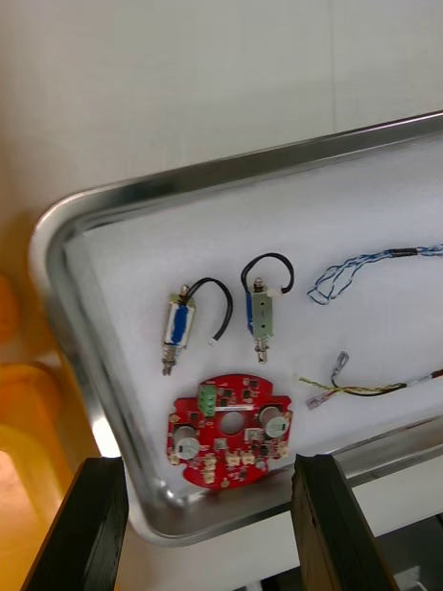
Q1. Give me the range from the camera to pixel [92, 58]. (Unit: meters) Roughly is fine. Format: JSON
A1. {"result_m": 0.18}

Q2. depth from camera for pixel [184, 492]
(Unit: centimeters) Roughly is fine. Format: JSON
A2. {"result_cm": 29}

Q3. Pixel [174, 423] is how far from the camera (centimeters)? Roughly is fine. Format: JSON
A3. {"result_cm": 26}

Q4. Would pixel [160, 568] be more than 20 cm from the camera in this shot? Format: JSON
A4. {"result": true}

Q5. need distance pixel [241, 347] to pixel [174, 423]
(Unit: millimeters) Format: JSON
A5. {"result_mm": 69}

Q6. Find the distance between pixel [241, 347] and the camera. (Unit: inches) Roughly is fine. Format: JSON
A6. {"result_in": 10}

